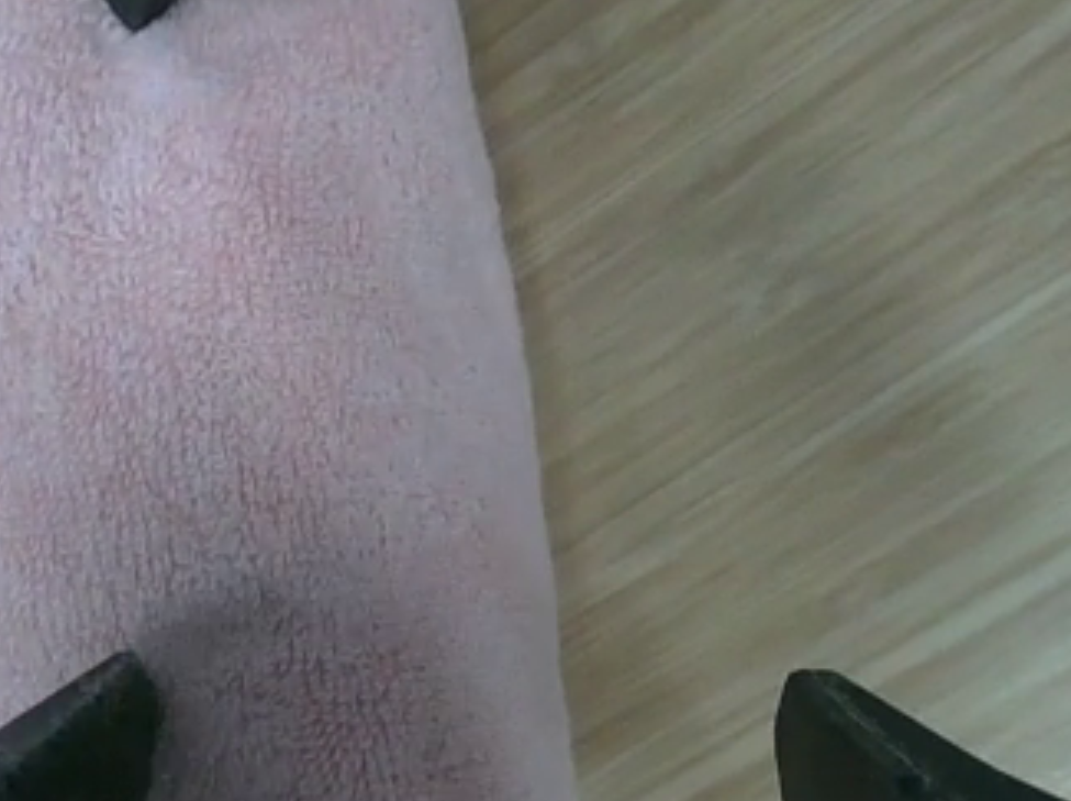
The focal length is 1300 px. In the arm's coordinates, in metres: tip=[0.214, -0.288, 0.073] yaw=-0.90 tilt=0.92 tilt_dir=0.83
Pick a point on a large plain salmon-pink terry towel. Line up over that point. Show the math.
Large plain salmon-pink terry towel: at (179, 271)
Where the gripper would land: (491, 697)
Gap right in the image ~ -0.033 m
Gap up in the image ~ 0.049 m
Image right, in the arm's axes = (cos(yaw), sin(yaw)) = (cos(-0.90), sin(-0.90)) = (0.622, -0.783)
Image up, in the arm's axes = (-sin(yaw), cos(yaw)) = (0.783, 0.622)
Move = gap right * image right + gap up * image up = -0.033 * (0.622, -0.783) + 0.049 * (0.783, 0.622) = (0.018, 0.056) m
Goal = tip + move = (0.214, -0.288) + (0.018, 0.056) = (0.232, -0.232) m
Length of the move = sqrt(0.018**2 + 0.056**2) = 0.059 m
Lined up before the move (within 0.02 m)? 0.059 >= 0.02, so no
